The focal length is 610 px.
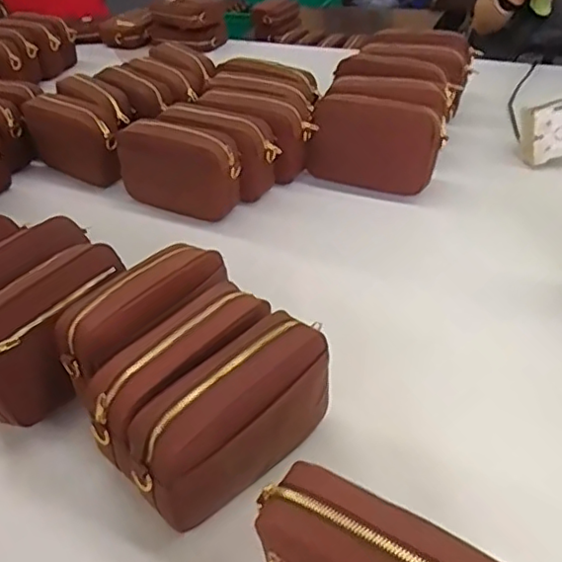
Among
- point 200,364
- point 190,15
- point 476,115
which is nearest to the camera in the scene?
point 200,364

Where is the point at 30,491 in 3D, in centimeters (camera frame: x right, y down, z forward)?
(-23.0, 19.3, 54.1)

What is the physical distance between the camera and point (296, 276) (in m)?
0.779

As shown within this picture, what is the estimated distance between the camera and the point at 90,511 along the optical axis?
1.704ft

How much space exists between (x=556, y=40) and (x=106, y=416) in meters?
1.259

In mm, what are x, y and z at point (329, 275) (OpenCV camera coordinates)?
(59, -7, 778)

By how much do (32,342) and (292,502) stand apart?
0.305 meters

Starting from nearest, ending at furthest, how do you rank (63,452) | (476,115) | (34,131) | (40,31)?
(63,452)
(34,131)
(476,115)
(40,31)

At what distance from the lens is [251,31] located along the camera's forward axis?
2.096m

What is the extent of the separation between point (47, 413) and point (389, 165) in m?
0.592

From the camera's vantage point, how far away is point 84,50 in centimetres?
150.2

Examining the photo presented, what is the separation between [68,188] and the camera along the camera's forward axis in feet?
3.226

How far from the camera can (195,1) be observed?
149.8 centimetres

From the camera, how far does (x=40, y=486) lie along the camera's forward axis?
21.40 inches

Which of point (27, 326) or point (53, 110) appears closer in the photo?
point (27, 326)

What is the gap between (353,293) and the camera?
0.752m

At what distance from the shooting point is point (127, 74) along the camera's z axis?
1.014 m

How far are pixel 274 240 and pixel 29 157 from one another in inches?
19.52

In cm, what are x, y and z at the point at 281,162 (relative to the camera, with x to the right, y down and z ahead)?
(0.0, -18.0, 93.8)

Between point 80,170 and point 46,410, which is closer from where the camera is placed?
point 46,410

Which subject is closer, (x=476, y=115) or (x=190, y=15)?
(x=476, y=115)

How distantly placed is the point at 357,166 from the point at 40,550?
677 mm

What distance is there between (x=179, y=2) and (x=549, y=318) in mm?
1208
